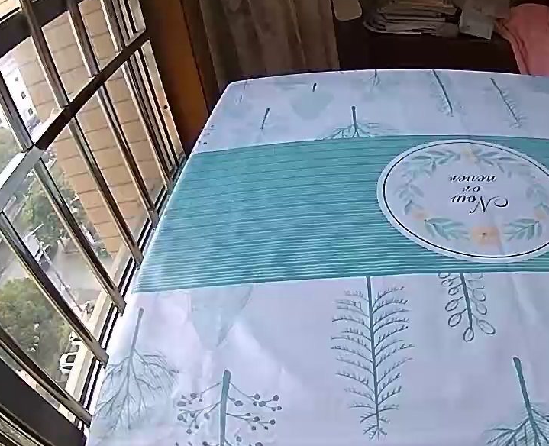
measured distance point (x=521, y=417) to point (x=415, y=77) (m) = 0.546
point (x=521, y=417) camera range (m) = 0.270
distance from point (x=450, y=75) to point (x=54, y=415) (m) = 0.788
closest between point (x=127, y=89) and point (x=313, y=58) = point (x=127, y=89)
